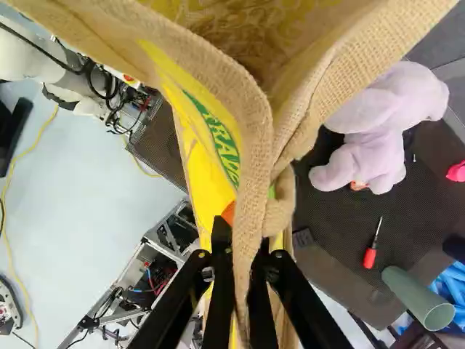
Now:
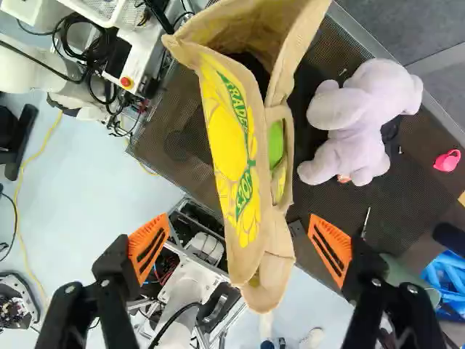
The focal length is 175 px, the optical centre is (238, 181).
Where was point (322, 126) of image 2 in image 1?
[340, 128]
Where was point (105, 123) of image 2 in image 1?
[104, 119]
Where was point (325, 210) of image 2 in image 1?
[337, 219]
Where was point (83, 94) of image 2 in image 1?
[83, 87]
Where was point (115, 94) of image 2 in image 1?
[117, 89]
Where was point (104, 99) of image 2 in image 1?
[104, 94]
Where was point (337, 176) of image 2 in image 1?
[351, 183]
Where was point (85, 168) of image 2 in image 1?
[79, 167]
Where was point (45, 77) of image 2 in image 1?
[43, 65]
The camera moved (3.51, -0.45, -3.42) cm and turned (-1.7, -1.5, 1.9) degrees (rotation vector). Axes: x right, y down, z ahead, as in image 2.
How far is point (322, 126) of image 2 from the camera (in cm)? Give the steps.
In image 1: (340, 128)
Lens distortion: small
With the camera's turn undone = (340, 128) rotated by (1.7, 1.5, -1.9) degrees = (345, 118)
Shift in x = 345 - 322 = 23 px
Pixels from centre = 345 - 238 = 107 px
Depth = (focal length * move right - pixels from centre * move ahead) / shift = (175 * 3.51 - 107 * (-3.42)) / 23 = (614.25 - (-365.94)) / 23 = 980.19 / 23 = 42.6 cm
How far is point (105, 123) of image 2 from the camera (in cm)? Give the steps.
In image 1: (104, 119)
Lens distortion: small
With the camera's turn undone = (104, 119) rotated by (1.7, 1.5, -1.9) degrees = (108, 119)
Shift in y = 119 - 123 = -4 px, too small to triangulate
Depth ~ 74.0 cm
